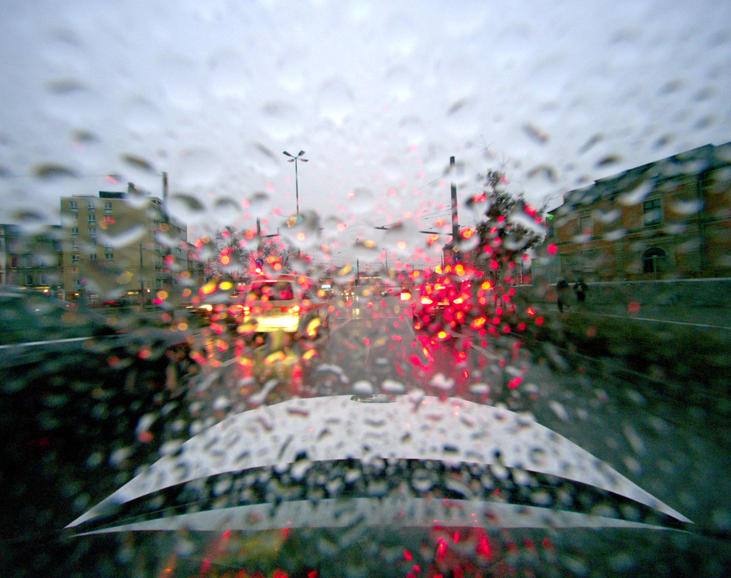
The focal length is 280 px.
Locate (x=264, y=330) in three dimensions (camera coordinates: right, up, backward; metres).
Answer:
(-3.12, -1.27, -8.65)

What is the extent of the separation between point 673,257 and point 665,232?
248 centimetres

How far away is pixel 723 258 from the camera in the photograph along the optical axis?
24096mm

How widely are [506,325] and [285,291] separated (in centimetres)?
800

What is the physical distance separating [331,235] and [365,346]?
13692mm

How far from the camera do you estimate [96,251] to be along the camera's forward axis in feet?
196

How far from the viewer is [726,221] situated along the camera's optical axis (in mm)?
23886

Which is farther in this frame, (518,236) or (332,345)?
(518,236)

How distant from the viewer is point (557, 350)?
641cm

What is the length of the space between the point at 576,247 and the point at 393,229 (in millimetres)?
28598

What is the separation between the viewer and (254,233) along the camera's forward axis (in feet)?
62.2

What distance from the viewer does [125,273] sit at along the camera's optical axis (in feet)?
199

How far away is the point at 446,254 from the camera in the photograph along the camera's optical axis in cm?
1989

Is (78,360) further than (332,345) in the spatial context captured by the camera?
No

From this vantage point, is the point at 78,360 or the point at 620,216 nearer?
the point at 78,360

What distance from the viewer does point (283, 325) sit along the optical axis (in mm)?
8642

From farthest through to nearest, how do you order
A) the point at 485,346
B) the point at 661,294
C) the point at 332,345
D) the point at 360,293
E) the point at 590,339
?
the point at 360,293, the point at 661,294, the point at 332,345, the point at 485,346, the point at 590,339

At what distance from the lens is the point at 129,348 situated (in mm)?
3107

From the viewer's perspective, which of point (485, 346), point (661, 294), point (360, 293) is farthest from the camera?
point (360, 293)

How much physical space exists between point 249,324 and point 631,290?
1928 cm

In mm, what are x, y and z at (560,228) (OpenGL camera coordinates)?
(25579, 7804, -36382)

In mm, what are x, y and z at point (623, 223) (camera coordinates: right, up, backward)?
(27777, 6990, -29729)

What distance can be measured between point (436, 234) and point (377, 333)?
1235 centimetres
